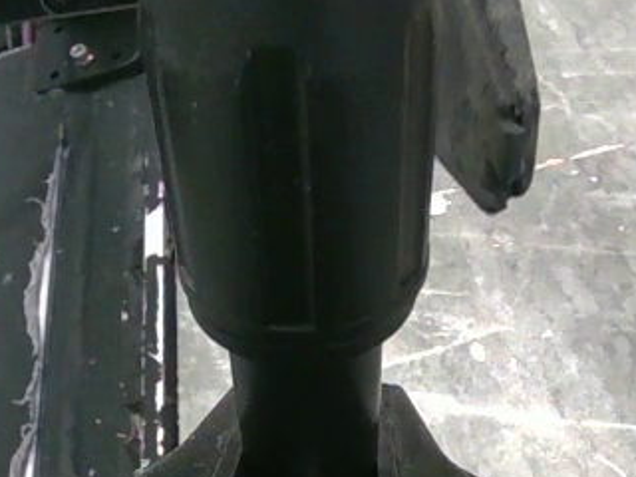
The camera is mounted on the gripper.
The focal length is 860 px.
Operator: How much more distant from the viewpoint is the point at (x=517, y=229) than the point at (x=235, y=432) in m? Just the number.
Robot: 0.265
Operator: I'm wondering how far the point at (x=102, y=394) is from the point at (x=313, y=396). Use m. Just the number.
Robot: 0.319
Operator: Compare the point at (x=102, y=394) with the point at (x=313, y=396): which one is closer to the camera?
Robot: point at (x=313, y=396)
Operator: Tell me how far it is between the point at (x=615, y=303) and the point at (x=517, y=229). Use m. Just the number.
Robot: 0.055
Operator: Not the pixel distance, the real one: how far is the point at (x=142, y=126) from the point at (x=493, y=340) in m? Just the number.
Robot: 0.241
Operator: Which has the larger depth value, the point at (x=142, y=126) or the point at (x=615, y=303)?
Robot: point at (x=142, y=126)
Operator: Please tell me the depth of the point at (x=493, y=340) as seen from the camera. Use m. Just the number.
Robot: 0.352
